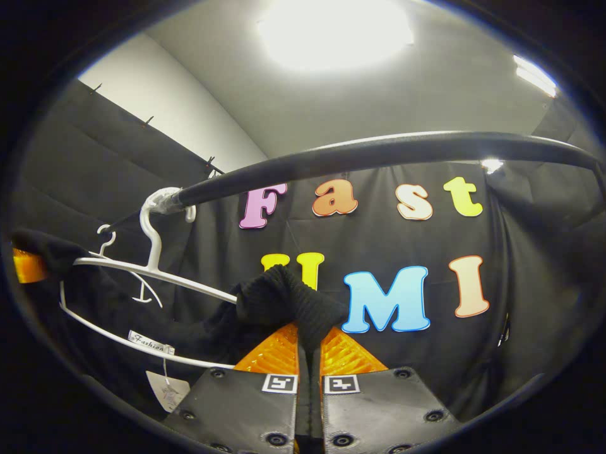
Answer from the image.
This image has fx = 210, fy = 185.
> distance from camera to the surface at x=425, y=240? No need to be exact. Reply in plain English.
The surface at x=425, y=240 lies at roughly 0.73m from the camera.
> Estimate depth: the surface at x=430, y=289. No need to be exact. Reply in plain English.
From where the picture was taken, the surface at x=430, y=289 is about 0.62m away.
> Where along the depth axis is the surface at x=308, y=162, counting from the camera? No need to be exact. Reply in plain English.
Judging by eye, the surface at x=308, y=162 is 0.11m from the camera.
